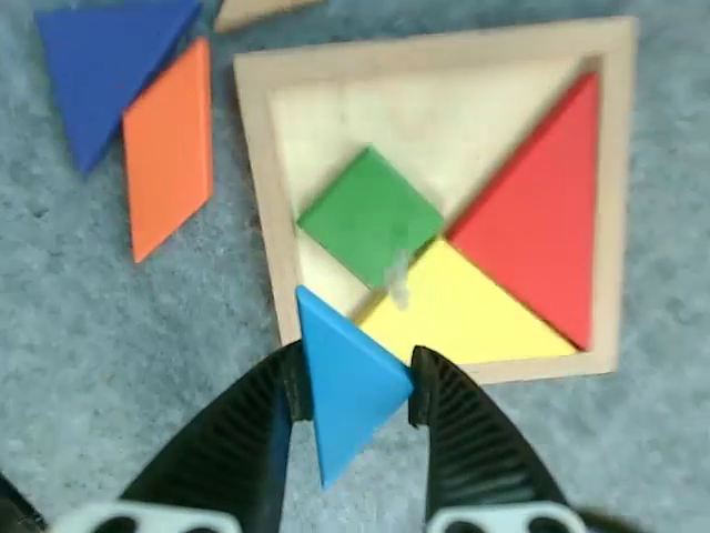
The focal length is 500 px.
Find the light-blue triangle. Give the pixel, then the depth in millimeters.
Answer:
(338, 416), 118 millimeters

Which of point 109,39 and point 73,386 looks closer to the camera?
point 109,39

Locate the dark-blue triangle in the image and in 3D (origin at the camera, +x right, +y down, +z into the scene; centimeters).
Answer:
(105, 67), at (-7.8, -6.0, 15.0)

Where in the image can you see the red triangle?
(544, 228)

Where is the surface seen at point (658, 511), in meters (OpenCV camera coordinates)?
(0.125, 0.105, 0.215)

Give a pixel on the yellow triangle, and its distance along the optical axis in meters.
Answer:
[460, 311], 0.176 meters

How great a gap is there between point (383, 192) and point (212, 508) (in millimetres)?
109

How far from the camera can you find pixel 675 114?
166 mm

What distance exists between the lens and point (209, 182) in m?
0.16

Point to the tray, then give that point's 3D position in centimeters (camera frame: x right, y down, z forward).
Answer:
(438,50), at (2.1, -6.5, 15.1)

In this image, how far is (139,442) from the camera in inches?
7.88

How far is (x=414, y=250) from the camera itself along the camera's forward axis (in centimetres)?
16.9

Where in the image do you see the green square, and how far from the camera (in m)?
[369,217], 0.165 m

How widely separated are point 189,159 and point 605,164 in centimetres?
13.3

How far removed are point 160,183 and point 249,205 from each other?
0.03m

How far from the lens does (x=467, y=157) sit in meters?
0.17

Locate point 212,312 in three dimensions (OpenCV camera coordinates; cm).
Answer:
(-5.8, 1.7, 18.5)

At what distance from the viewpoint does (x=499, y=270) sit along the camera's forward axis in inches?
6.75

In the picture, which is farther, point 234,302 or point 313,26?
point 234,302

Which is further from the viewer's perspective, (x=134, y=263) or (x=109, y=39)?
(x=134, y=263)

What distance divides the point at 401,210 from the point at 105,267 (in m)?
0.11

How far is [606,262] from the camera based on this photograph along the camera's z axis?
0.17m

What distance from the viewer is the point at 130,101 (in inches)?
6.04
